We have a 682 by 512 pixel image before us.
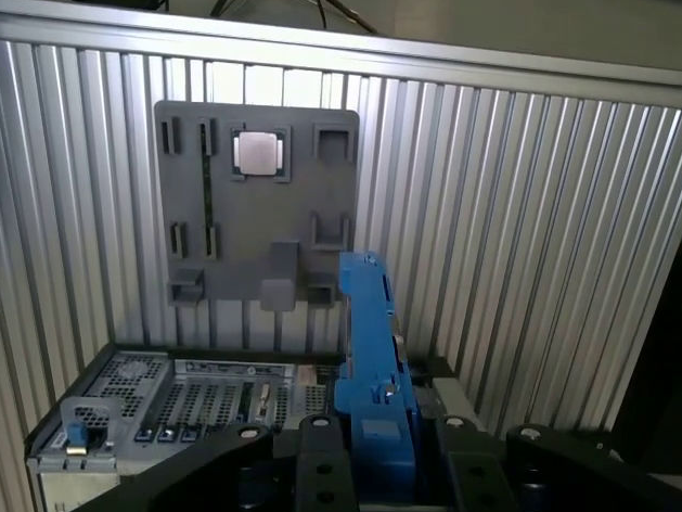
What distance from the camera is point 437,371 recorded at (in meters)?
0.514

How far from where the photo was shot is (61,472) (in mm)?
361

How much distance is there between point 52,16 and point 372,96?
0.312 m

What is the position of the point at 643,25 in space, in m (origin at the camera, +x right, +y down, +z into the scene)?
(0.826, -0.630, 1.170)

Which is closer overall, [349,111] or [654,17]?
[349,111]

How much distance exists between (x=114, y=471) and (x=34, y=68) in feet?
1.260

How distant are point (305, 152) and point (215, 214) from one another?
0.117 metres

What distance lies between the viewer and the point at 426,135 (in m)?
0.465

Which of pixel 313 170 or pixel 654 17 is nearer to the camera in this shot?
pixel 313 170

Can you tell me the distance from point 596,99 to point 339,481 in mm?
528

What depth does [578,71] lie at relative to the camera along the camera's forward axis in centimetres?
45.9

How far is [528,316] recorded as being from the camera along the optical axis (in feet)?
1.795

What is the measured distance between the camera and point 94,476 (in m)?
0.371

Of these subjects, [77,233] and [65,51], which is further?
[77,233]

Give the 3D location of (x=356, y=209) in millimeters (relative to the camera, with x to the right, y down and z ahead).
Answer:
(17, -52, 483)

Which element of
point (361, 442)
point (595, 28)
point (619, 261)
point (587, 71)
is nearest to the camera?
point (361, 442)

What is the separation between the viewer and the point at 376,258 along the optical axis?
0.879ft

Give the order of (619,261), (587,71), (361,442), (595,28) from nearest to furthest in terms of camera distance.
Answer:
(361,442) → (587,71) → (619,261) → (595,28)

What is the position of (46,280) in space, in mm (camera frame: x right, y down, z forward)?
(-331, 27, 477)

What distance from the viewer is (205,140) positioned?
1.402 feet

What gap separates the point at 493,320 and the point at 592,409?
0.230 meters

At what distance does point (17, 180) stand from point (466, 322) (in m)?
0.529

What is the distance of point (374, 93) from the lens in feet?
1.471
